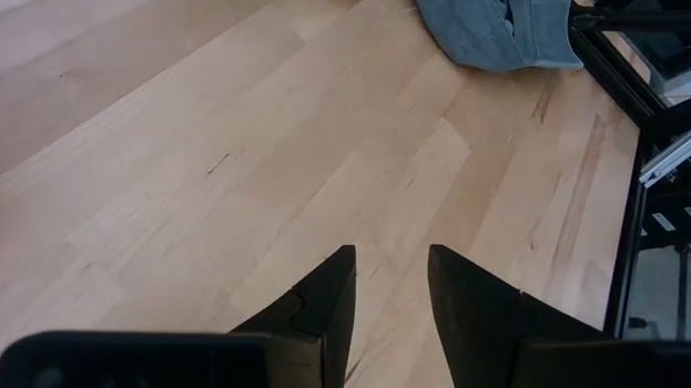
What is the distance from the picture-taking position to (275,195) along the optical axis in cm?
27.1

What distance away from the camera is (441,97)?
1.285ft

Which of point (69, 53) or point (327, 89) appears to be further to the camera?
point (327, 89)

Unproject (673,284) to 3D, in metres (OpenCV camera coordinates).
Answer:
(2.016, 0.555, 2.163)

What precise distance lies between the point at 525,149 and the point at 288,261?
323mm

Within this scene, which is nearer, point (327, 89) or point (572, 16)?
point (327, 89)

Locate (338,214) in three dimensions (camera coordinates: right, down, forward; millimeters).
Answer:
(-5, 17, 290)

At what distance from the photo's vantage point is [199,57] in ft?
0.917

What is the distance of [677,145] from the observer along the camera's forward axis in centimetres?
52.1

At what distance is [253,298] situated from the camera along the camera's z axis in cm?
24.1

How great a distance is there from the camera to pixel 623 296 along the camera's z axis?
41.7cm

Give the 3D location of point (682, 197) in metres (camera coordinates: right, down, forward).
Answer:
(0.578, 0.007, 0.605)

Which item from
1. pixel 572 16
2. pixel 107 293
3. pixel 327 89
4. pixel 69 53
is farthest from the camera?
pixel 572 16

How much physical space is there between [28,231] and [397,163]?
10.53 inches

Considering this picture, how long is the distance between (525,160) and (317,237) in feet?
0.933

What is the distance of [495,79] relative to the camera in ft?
1.467

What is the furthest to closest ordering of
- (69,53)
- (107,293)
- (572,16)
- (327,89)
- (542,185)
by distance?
(572,16), (542,185), (327,89), (69,53), (107,293)

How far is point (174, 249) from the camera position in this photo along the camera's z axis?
22.9 cm

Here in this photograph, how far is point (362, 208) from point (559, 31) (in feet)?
1.381

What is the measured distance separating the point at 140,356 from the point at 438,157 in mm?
348

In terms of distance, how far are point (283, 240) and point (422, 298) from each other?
0.128m

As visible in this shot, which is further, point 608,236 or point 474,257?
point 608,236

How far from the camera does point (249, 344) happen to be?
35 millimetres
